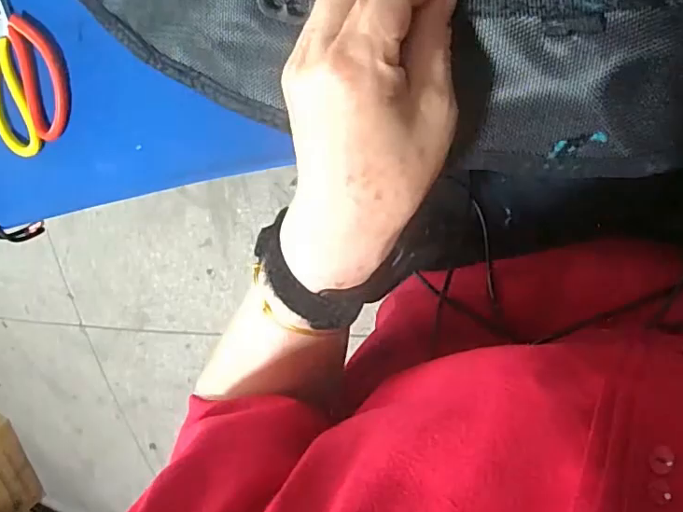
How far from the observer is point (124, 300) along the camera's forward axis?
158.0 cm

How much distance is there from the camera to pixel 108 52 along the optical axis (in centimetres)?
37.2

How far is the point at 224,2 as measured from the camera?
0.317m

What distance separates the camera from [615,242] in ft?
1.177

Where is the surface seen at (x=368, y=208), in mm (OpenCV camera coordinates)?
(12, -21, 249)

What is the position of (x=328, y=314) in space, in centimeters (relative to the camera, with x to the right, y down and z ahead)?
(-0.7, 3.1, 30.3)

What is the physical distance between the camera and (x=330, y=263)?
0.903 ft

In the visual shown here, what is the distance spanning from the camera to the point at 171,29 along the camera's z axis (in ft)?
1.114

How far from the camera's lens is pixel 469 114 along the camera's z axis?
0.979 ft

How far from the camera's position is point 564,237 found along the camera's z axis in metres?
0.373

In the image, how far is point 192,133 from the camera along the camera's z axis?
0.374m

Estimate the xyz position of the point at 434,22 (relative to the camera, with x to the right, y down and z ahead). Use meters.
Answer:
(0.043, -0.108, 0.248)
